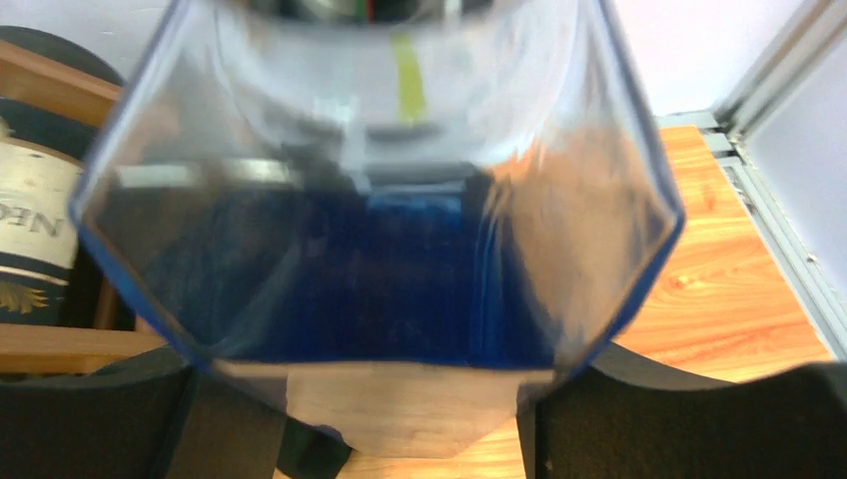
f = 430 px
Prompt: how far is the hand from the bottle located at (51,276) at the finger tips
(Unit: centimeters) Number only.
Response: 13.1

